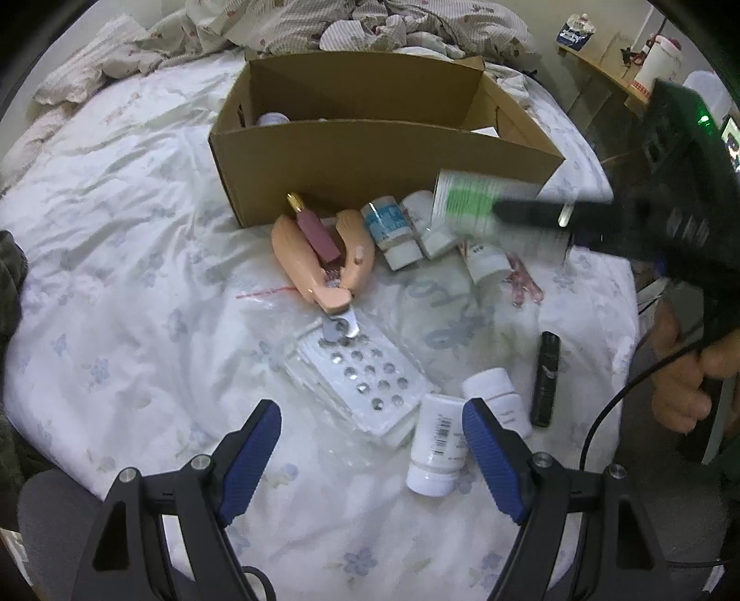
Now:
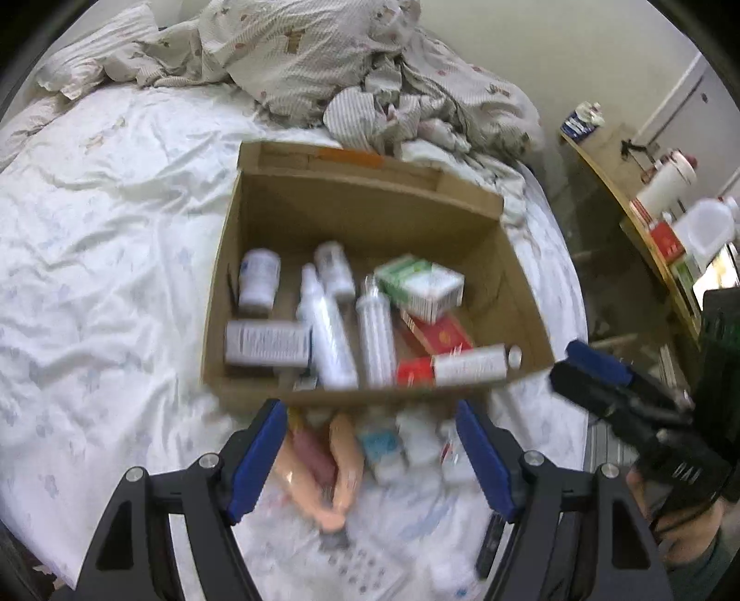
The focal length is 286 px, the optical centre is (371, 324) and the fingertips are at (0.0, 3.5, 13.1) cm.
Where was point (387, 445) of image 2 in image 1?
[394, 217]
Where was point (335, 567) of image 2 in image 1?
[340, 368]
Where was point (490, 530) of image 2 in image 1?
[543, 354]
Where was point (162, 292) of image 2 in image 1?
[187, 159]
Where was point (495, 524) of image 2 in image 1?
[547, 346]
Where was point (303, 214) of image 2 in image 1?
[306, 86]
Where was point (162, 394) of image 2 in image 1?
[180, 224]
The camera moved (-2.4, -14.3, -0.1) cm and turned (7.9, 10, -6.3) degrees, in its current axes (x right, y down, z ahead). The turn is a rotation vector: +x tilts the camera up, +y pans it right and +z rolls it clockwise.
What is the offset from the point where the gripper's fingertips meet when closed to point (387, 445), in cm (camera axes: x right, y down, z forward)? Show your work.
Match in image 1: (394, 217)
Lens distortion: small
Without the rotation = (394, 217) rotated by (-7.9, -10, 6.3) degrees = (353, 260)
Parallax in y = 260 - 445 = -185 px
Pixels from centre = 260 - 324 = -64 px
Depth = (focal length * move down - pixels from centre * move ahead) / parallax = (286 * (-14.3) - (-64) * (-0.1)) / (-185) = (-4089.8 - 6.4) / (-185) = -4096.2 / (-185) = 22.1 cm
Right of the camera ~ 1.3 cm
Down from the camera ~ 10.0 cm
Offset = (right, down, depth) - fingertips = (1.3, 10.0, 22.1) - (0.0, 3.5, 13.1) = (1.3, 6.5, 9.0) cm
If I closed now, would that point be between the fingertips? no
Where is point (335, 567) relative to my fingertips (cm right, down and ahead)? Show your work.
Match in image 1: (340, 368)
Lens distortion: too large to triangulate
Estimated depth ~ 16.5 cm
Right of the camera ~ -2.9 cm
Down from the camera ~ 19.4 cm
Offset = (right, down, depth) - fingertips = (-2.9, 19.4, 16.5) - (0.0, 3.5, 13.1) = (-2.9, 15.9, 3.4) cm
If I closed now, would that point be between the fingertips? no
